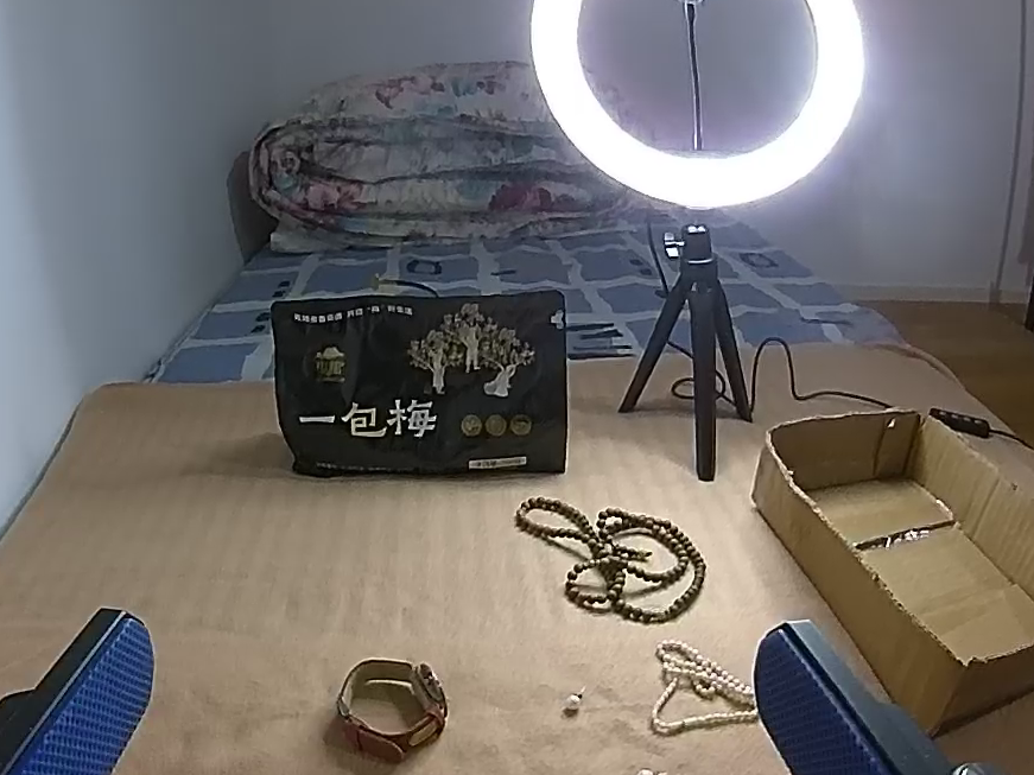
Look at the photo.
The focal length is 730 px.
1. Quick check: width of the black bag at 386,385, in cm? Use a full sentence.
Side to side, the width of the black bag at 386,385 is about 14.0 cm.
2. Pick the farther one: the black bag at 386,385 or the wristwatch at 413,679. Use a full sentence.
Of the pair the black bag at 386,385 and the wristwatch at 413,679, the one farther out is the black bag.
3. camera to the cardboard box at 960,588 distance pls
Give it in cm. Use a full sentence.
From the lens, the cardboard box at 960,588 is about 40.0 cm away.
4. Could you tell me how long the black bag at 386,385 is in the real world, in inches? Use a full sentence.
End to end, the black bag at 386,385 spans about 9.0 in.
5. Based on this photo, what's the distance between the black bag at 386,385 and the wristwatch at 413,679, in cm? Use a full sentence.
The distance separating the black bag at 386,385 and the wristwatch at 413,679 is roughly 25.8 cm.
